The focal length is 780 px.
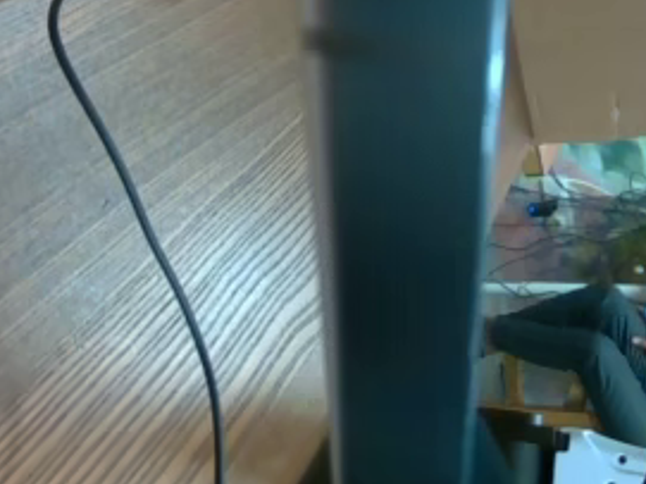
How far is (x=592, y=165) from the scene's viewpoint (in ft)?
8.100

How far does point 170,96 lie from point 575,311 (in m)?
1.545

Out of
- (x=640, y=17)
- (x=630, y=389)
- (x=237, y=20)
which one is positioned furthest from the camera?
(x=630, y=389)

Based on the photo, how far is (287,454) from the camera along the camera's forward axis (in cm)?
54.2

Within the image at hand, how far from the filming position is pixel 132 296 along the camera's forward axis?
41.8 cm

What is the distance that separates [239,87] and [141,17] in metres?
0.084

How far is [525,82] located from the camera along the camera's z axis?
94.5 cm

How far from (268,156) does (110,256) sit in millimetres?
142

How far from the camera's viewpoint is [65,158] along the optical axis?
14.92 inches

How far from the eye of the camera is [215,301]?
47.4cm

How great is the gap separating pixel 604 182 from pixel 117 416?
2.331 meters

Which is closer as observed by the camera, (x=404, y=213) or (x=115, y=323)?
(x=404, y=213)

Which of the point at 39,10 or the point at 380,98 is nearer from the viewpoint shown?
the point at 380,98

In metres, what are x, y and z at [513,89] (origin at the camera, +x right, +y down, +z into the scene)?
(0.233, -0.186, 0.913)

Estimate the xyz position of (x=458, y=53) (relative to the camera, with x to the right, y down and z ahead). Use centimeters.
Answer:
(0.7, -1.0, 4.1)

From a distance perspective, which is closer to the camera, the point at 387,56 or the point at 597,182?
the point at 387,56

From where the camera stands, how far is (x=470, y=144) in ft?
0.145

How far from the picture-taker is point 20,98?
357 millimetres

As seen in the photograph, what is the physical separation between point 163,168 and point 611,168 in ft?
7.462

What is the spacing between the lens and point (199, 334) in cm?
46.0

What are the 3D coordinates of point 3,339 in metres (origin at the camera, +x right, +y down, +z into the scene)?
(-0.137, 0.041, 0.358)

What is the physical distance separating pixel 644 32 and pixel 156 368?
0.678 meters

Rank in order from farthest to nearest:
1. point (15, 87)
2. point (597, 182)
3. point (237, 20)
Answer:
point (597, 182)
point (237, 20)
point (15, 87)
